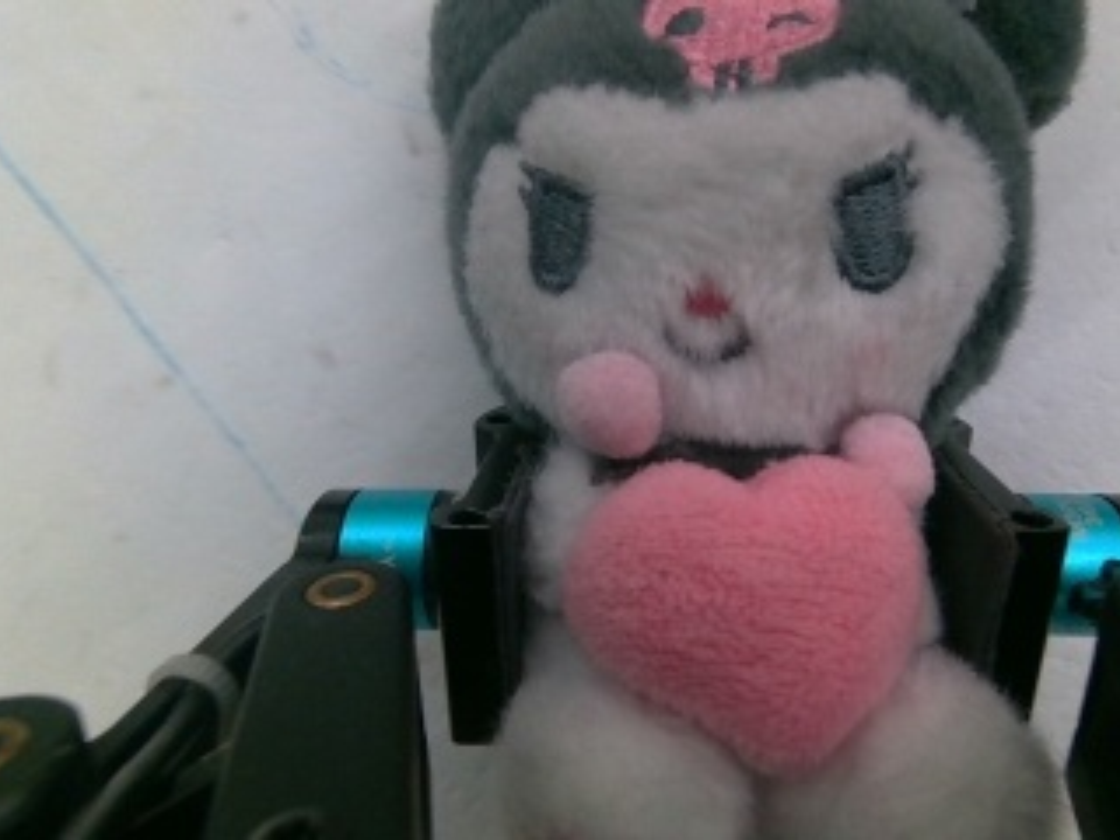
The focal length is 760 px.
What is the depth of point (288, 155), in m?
0.128
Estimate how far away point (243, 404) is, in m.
0.121
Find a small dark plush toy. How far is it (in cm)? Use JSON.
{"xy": [740, 166], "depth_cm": 5.8}
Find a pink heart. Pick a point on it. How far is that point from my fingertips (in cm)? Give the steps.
Where the fingertips would meet: at (709, 463), depth ≈ 11.2 cm
Pink heart: at (747, 582), depth ≈ 5.5 cm
Forward = object depth - fingertip depth = 5.5 - 11.2 = -5.7 cm
Right of the fingertips ≈ -0.3 cm
Down from the fingertips ≈ 0.5 cm
Straight-line distance = √(forward² + right² + down²) = √((-5.7)² + (-0.3)² + 0.5²) = 5.7 cm
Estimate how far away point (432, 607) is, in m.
0.078
